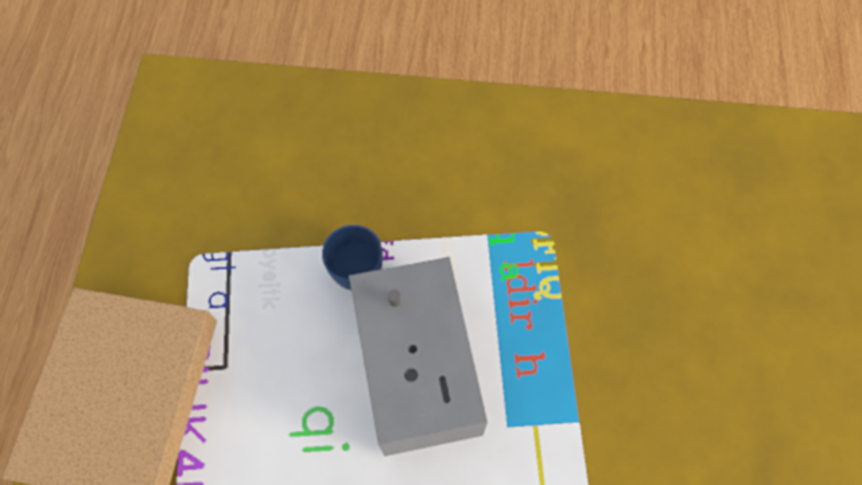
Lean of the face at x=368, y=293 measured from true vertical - 90 degrees
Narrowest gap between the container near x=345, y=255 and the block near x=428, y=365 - 0.2 inches
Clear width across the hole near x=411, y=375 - 0.4 inches
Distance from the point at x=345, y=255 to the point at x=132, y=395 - 6.9 inches
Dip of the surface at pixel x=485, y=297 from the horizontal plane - 0 degrees
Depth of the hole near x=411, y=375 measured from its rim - 0.3 inches
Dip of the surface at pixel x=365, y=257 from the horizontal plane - 0 degrees
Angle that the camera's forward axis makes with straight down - 23 degrees
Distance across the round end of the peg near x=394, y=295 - 0.3 inches
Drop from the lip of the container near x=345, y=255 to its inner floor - 1.0 inches
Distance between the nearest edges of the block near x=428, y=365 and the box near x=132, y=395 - 4.0 inches
